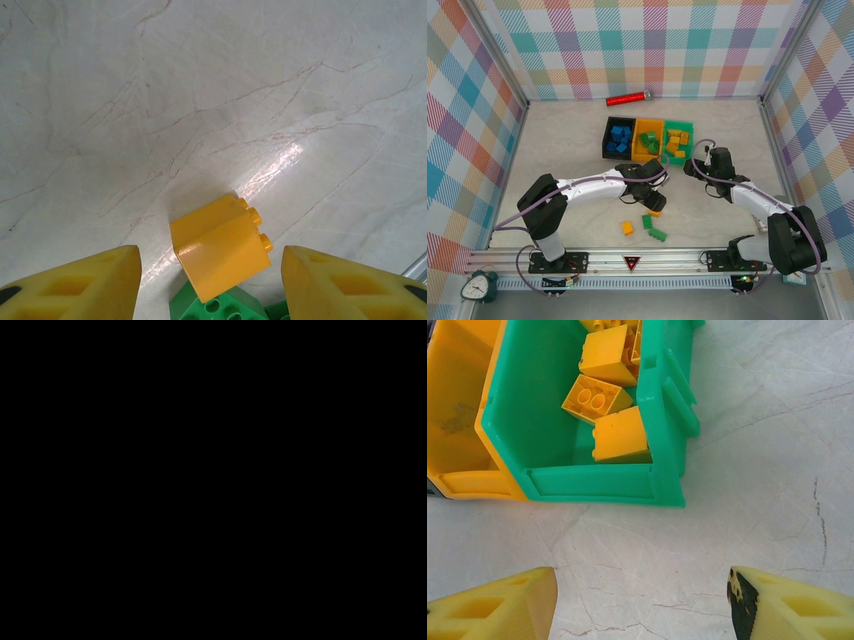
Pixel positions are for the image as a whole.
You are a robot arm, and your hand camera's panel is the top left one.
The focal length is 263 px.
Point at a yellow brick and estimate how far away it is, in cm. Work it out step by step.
Position in the image: (220, 247)
Edge pixels: (181, 265), (260, 223)
Size in the image = √((260 - 181)² + (265 - 223)²) = 89 px
True size ≈ 4.3 cm
Depth = focal length × true size / size in the image = 263 × 4.3 / 89 = 12.7 cm
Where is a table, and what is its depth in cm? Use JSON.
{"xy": [200, 100], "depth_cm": 13.9}
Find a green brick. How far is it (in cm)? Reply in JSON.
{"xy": [213, 307], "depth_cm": 14.0}
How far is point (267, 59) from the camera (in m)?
0.14
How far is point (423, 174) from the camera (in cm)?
17.9
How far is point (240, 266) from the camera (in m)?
0.12
